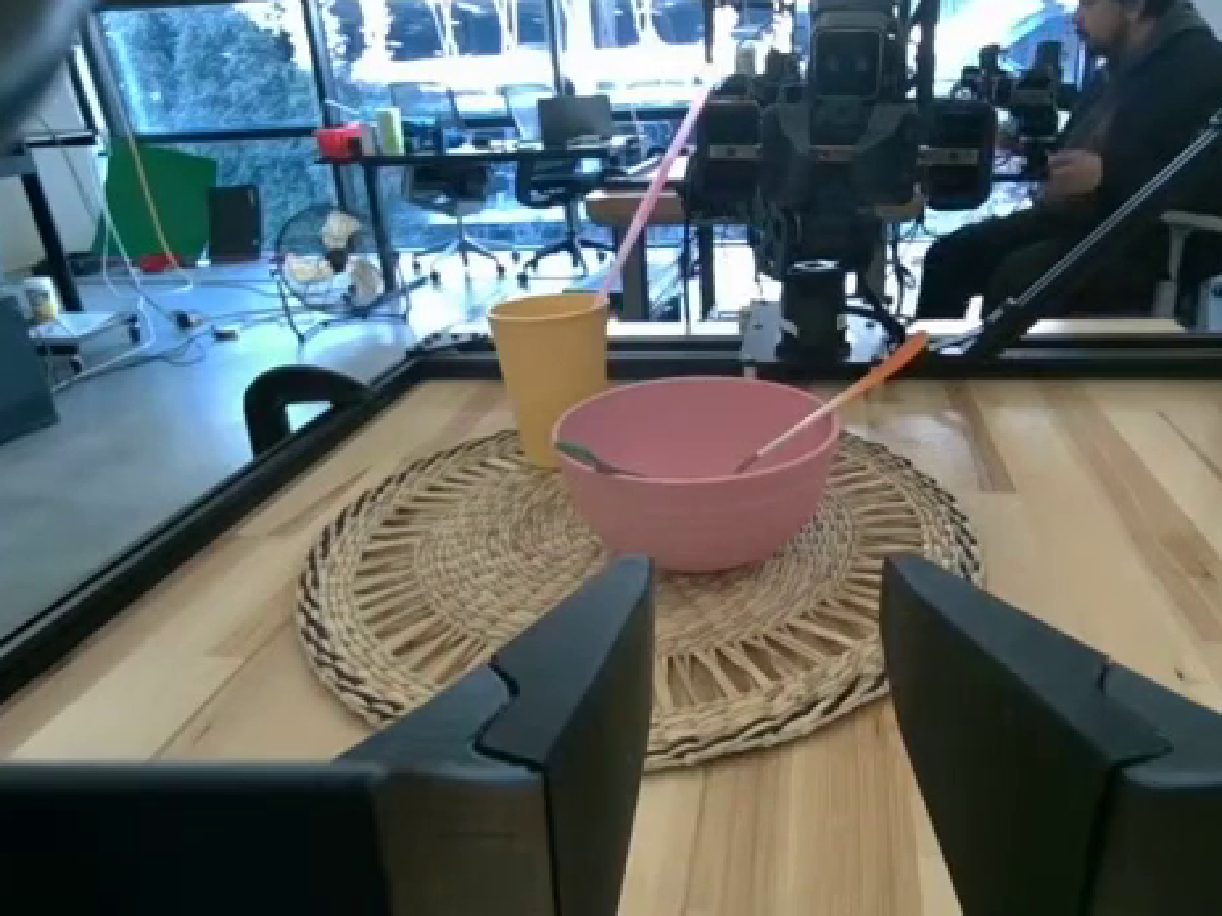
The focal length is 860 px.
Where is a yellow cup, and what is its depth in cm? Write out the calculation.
Location: (545, 326)
Edges: (506, 387), (604, 371)
Span in pixels = sqrt((604 - 506)**2 + (387 - 371)**2) = 99 px
Real span ~ 6.7 cm
Depth = focal length * real span / span in pixels = 860 * 6.7 / 99 = 58.2 cm
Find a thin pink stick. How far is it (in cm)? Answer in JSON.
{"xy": [692, 120], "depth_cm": 57.3}
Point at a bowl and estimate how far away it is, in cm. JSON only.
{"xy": [674, 428], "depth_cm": 52.0}
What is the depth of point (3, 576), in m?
2.214
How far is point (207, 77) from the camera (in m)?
4.583
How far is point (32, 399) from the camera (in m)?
3.238
